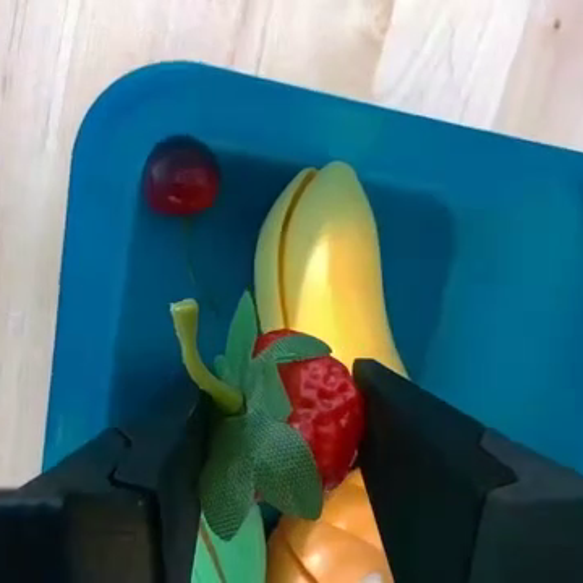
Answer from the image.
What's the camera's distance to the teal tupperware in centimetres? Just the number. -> 14.3
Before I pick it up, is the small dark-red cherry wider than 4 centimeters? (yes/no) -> No.
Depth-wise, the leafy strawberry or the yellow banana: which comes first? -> leafy strawberry
